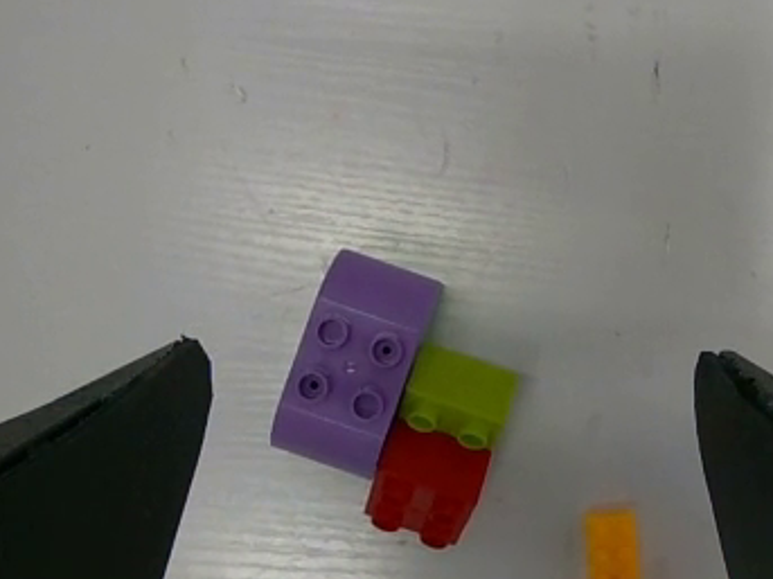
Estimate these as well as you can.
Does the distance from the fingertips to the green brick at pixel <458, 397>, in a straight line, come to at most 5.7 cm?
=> No.
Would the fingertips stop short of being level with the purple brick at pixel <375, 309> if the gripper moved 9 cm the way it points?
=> No.
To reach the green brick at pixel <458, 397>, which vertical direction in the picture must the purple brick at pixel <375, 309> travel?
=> Down.
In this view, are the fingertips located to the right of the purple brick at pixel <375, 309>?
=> Yes.
